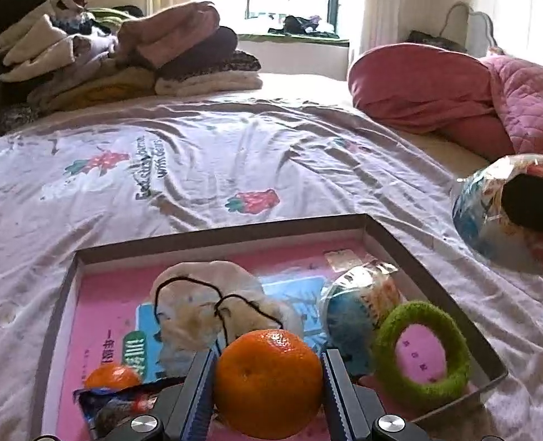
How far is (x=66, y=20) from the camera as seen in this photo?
968 millimetres

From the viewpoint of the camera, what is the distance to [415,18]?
103.15 inches

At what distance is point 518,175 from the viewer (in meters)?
0.099

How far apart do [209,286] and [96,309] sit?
0.125 meters

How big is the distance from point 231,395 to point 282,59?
9.710 ft

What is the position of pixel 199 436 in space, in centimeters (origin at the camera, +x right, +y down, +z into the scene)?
(-2.0, 5.8, 7.9)

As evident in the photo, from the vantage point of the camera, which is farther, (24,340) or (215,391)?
(24,340)

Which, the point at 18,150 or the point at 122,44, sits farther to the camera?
the point at 122,44

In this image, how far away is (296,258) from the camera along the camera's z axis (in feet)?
1.086

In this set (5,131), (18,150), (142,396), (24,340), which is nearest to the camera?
(142,396)

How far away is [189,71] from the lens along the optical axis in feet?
3.569

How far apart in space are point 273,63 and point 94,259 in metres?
2.764

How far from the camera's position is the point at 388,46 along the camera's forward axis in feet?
2.608

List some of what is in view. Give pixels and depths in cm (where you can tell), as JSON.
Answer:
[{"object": "wrapped blue ball", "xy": [358, 303], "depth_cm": 21.5}, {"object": "strawberry-print sheet", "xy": [194, 178], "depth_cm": 48.1}, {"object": "pink tray", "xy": [216, 241], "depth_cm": 32.7}, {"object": "snack packet", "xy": [111, 403], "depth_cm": 13.7}, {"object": "cream pouch", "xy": [211, 300], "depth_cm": 20.9}, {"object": "green ring", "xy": [422, 356]}]

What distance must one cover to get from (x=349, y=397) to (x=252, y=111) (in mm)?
785

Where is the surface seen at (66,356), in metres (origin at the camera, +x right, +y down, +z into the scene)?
(-0.157, 0.098, 0.212)

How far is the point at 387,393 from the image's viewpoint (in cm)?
18.6

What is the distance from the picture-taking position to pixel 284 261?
32.7 centimetres
